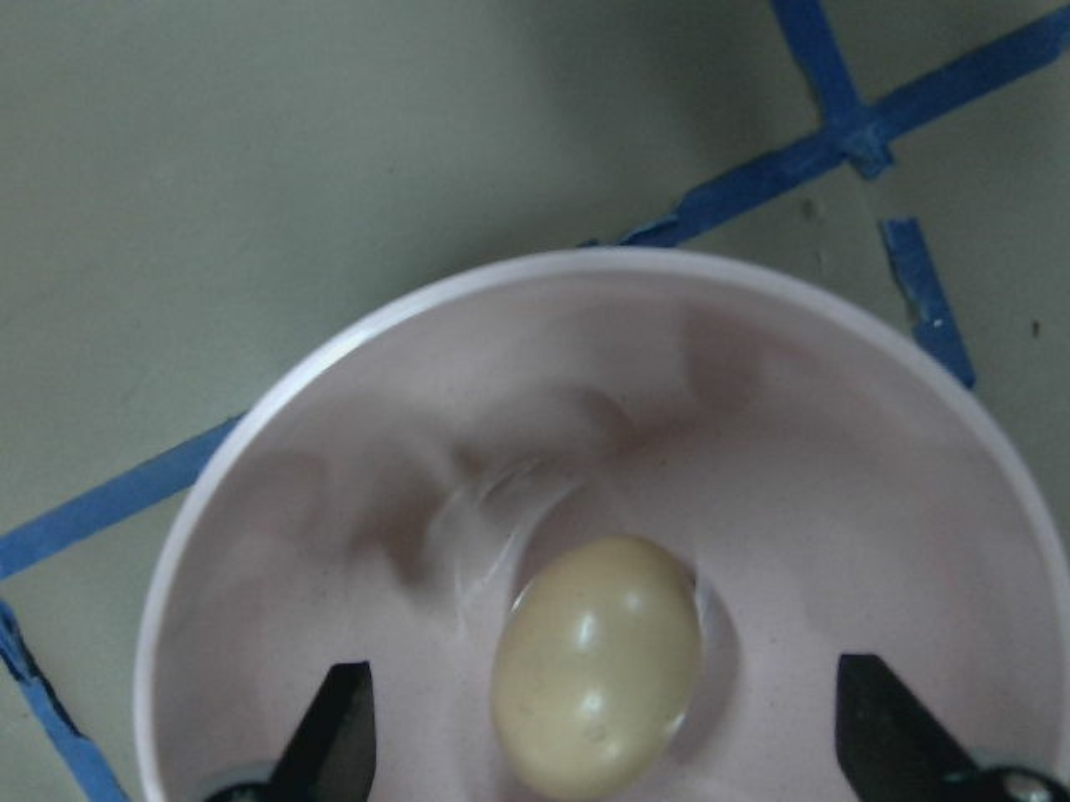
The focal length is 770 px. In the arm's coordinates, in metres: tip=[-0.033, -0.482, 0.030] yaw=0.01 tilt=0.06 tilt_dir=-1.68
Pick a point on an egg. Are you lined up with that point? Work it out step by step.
Egg: at (597, 660)
Where the gripper would land: (599, 680)
Gap right in the picture ≈ -0.001 m
Gap up in the picture ≈ 0.007 m
Picture right, in the arm's axes = (cos(yaw), sin(yaw)) = (cos(0.01), sin(0.01)) = (1.000, 0.010)
Picture up, in the arm's axes = (-sin(yaw), cos(yaw)) = (-0.010, 1.000)
Move = gap right · picture right + gap up · picture up = -0.001 · (1.000, 0.010) + 0.007 · (-0.010, 1.000) = (-0.001, 0.007) m
Goal = tip + move = (-0.033, -0.482) + (-0.001, 0.007) = (-0.034, -0.475) m
Length of the move = √((-0.001)² + 0.007²) = 0.007 m
Lined up (within 0.02 m)? 0.007 < 0.02, so yes
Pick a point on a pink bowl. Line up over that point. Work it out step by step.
Pink bowl: at (754, 418)
Where the gripper would land: (599, 680)
Gap right in the picture ≈ 0.032 m
Gap up in the picture ≈ 0.054 m
Picture right, in the arm's axes = (cos(yaw), sin(yaw)) = (cos(0.01), sin(0.01)) = (1.000, 0.010)
Picture up, in the arm's axes = (-sin(yaw), cos(yaw)) = (-0.010, 1.000)
Move = gap right · picture right + gap up · picture up = 0.032 · (1.000, 0.010) + 0.054 · (-0.010, 1.000) = (0.031, 0.054) m
Goal = tip + move = (-0.033, -0.482) + (0.031, 0.054) = (-0.002, -0.428) m
Length of the move = √(0.031² + 0.054²) = 0.062 m
Already lined up (within 0.02 m)? 0.062 ≥ 0.02, so no
